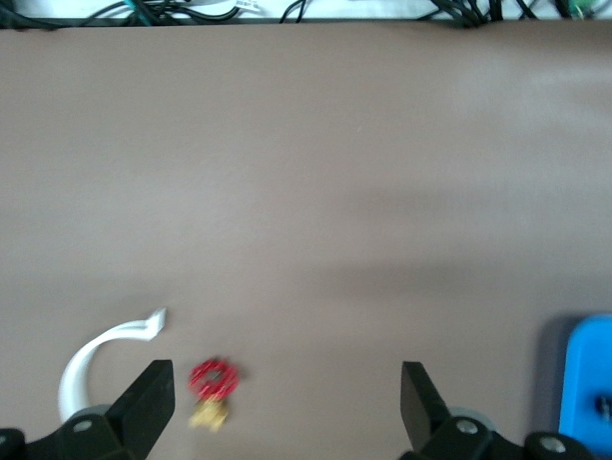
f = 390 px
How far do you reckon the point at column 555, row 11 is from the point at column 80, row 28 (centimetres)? I get 52 cm.
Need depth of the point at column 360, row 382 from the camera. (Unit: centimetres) 44 cm or so.
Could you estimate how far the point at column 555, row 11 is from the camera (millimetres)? The camera is 423 mm from the point at column 555, row 11.
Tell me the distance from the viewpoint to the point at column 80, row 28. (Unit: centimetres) It's about 43 cm away.
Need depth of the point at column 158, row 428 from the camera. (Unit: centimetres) It's 14 cm away.
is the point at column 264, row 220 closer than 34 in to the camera Yes
